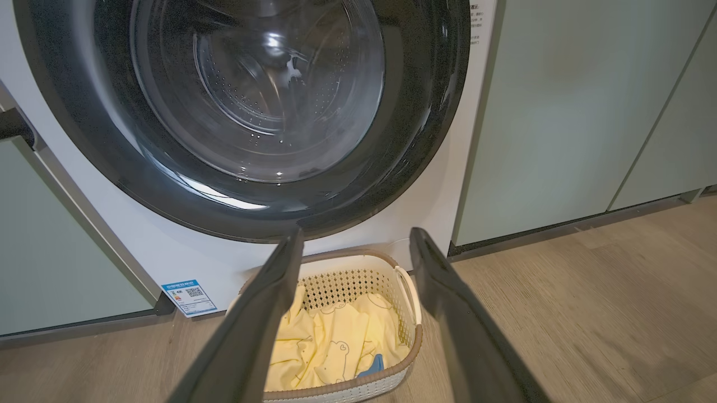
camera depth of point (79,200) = 38.6cm
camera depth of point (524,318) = 54.8cm
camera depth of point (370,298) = 53.4cm
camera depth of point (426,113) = 35.6cm
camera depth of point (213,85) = 34.7cm
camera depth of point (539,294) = 59.1cm
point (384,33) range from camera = 31.0cm
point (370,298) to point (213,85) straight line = 44.1cm
